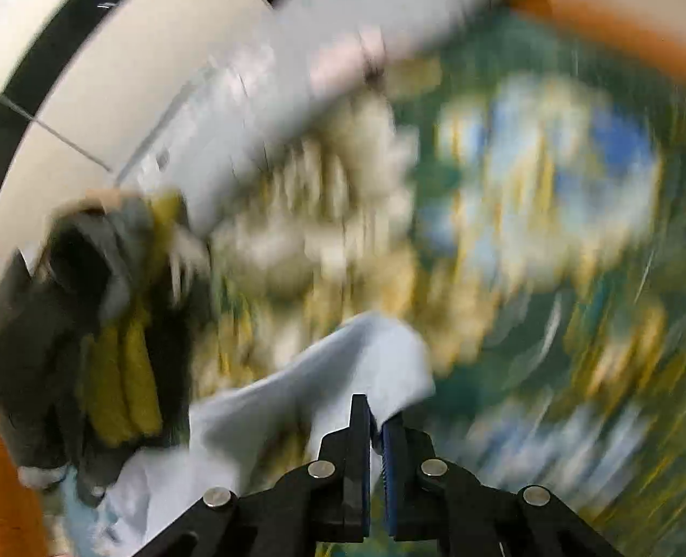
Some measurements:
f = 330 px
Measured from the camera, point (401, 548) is 16.5 cm away.
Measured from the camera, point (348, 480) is 7.3 cm away.
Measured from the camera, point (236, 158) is 39.5 cm away.
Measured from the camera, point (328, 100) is 36.6 cm away.
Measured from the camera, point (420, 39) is 33.4 cm away.
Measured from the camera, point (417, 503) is 6.5 cm away.
